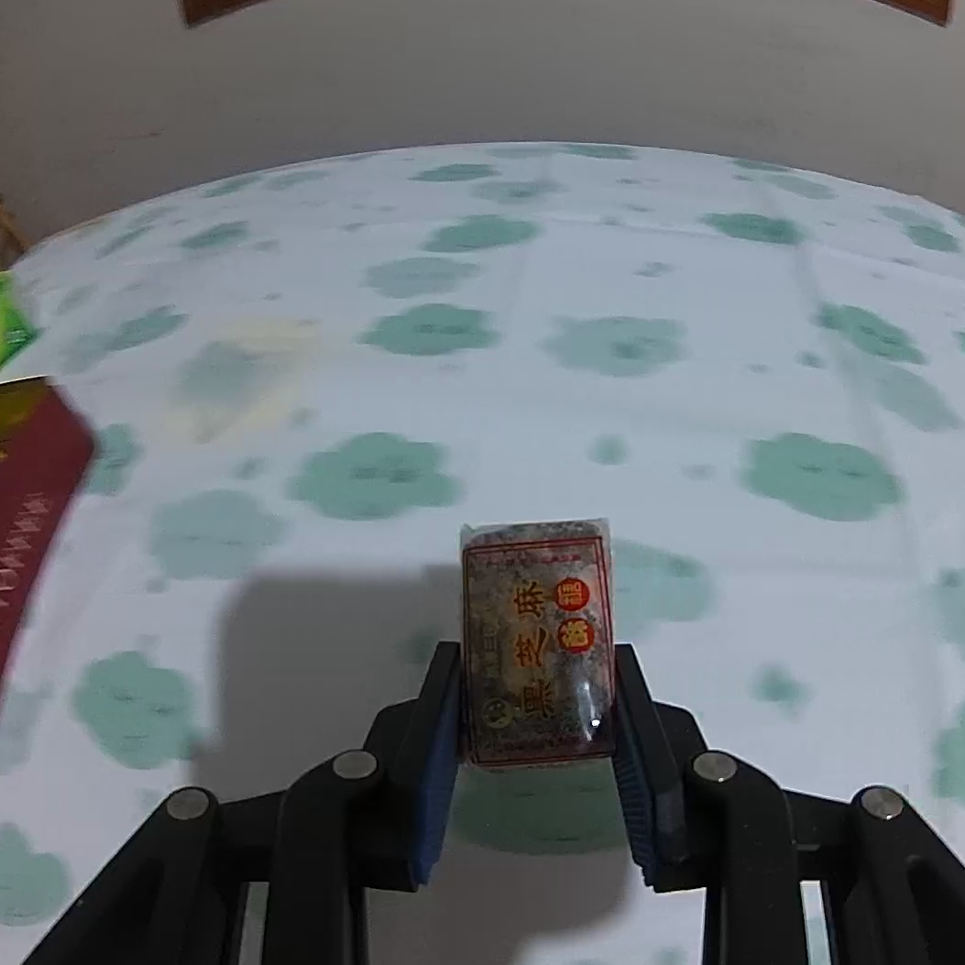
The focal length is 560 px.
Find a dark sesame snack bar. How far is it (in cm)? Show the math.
Pixel: (539, 637)
Edges: (464, 647), (614, 641)
Apparent size = √((614 - 464)² + (647 - 641)²) = 150 px
Physical size ≈ 3.0 cm
Depth = focal length · physical size / apparent size = 560 · 3.0 / 150 = 11.2 cm
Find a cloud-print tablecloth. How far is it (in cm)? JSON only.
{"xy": [727, 444], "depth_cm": 21.4}
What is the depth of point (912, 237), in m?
0.33
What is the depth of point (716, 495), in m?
0.20
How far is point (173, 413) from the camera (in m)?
0.24
